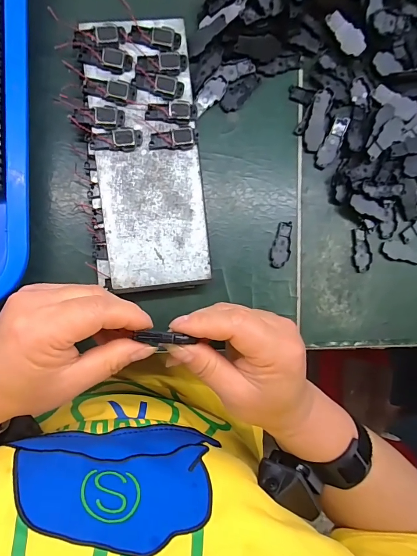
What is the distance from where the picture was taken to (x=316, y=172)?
338mm

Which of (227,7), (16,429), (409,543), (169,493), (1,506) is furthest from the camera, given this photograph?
(227,7)

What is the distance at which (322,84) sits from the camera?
34.0 cm

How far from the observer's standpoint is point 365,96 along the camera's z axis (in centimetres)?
34.8

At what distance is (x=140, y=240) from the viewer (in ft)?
0.897

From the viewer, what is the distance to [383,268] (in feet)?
1.120

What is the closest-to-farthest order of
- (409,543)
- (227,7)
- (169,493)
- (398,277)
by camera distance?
(169,493) < (409,543) < (227,7) < (398,277)

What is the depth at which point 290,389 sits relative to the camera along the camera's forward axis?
0.216 metres

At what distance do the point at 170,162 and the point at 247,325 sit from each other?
152mm

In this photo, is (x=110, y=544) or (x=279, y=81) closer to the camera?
(x=110, y=544)

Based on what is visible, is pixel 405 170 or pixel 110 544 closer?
pixel 110 544

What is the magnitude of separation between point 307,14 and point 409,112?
117 millimetres

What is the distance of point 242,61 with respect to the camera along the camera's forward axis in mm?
323

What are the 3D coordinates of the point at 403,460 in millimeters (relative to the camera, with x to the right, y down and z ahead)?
(160, 158, 299)

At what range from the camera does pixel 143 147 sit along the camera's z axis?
28.1cm

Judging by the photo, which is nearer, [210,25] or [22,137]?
[22,137]

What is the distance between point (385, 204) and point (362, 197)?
1.03 inches

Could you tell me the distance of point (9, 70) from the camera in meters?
0.235

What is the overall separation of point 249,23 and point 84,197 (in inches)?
7.36

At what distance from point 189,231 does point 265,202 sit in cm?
7.7

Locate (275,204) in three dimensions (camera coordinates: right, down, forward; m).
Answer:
(0.052, -0.057, 0.323)

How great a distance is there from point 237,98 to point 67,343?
25.3 cm

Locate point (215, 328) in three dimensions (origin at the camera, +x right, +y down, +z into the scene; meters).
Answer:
(0.002, 0.032, 0.205)
